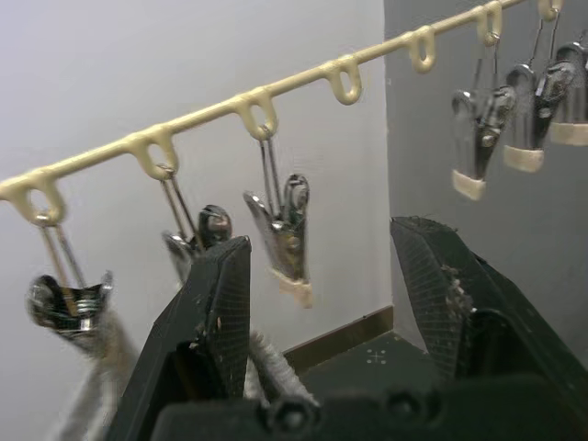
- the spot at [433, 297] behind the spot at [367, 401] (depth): 0.022 metres
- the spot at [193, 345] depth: 0.065 metres
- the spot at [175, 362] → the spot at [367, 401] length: 0.034 metres
